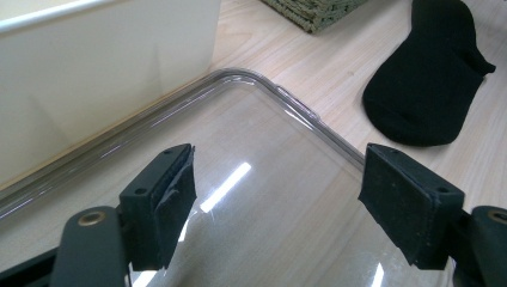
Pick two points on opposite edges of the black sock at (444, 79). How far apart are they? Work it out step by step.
True span ≈ 7.8 cm
Opposite edges: (394, 53), (474, 96)
Span in pixels = √((474 − 394)² + (96 − 53)²) = 91 px
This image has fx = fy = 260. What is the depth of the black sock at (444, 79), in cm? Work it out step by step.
Depth = focal length × true span / span in pixels = 260 × 7.8 / 91 = 22.3 cm
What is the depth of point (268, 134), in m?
0.172
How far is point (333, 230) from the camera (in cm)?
14.6
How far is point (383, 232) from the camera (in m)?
0.150
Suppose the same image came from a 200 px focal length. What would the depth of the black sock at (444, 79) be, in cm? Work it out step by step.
Depth = focal length × true span / span in pixels = 200 × 7.8 / 91 = 17.1 cm
